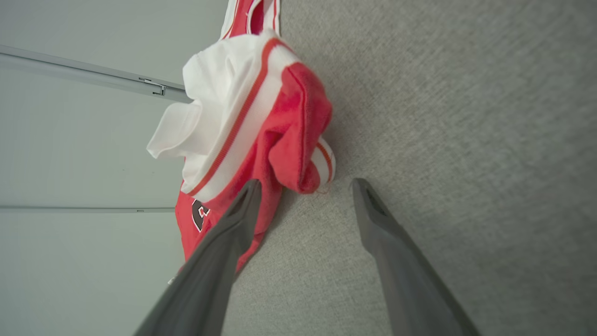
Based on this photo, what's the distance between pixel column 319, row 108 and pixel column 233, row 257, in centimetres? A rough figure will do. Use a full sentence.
The actual distance between pixel column 319, row 108 and pixel column 233, row 257 is close to 6 centimetres.
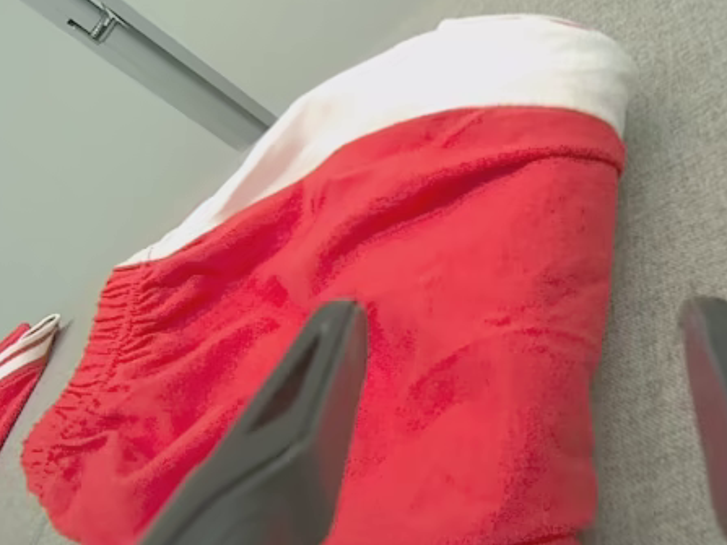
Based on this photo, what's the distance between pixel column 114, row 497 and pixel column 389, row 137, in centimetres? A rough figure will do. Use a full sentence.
The actual distance between pixel column 114, row 497 and pixel column 389, row 137 is close to 12 centimetres.
